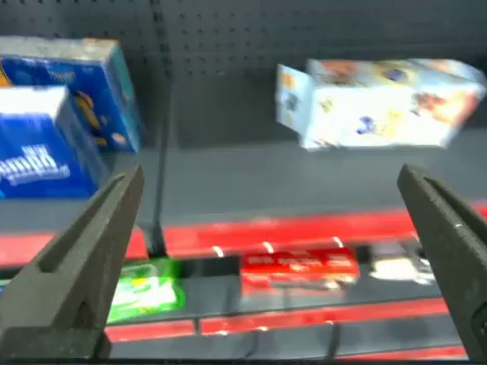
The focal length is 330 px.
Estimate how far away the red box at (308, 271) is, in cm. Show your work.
Physical size ≈ 23.9 cm
Edge pixels: (240, 276), (358, 268)
Size in the image = √((358 − 240)² + (276 − 268)²) = 118 px
Depth = focal length × physical size / size in the image = 330 × 23.9 / 118 = 66.8 cm
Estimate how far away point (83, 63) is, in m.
0.36
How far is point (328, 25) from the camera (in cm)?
52.4
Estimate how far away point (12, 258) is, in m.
0.41
